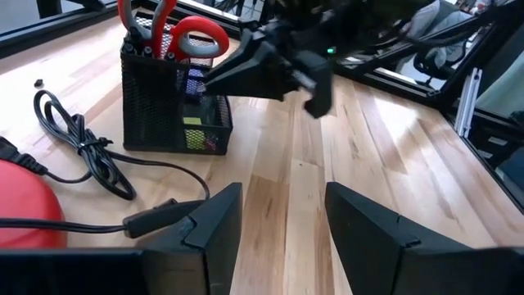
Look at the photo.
Which is nearer the gripper: the organizer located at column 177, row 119, or the red-handled scissors located at column 193, row 24? Format: JSON
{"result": "red-handled scissors"}

